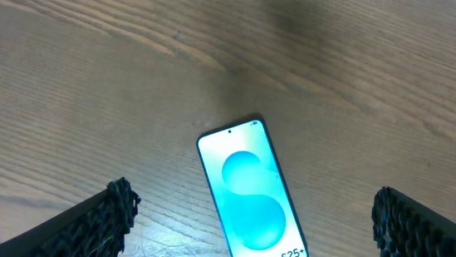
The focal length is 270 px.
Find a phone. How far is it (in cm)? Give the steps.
Position in the image: (262, 229)
Opposite edges: (216, 208), (285, 184)
Apparent span = sqrt((285 - 216)**2 + (208 - 184)**2) = 73 px
Real span ~ 7.5 cm
Distance = focal length * real span / apparent span = 270 * 7.5 / 73 = 27.7 cm
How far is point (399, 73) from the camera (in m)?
0.326
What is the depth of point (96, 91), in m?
0.291
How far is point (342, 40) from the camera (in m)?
0.326
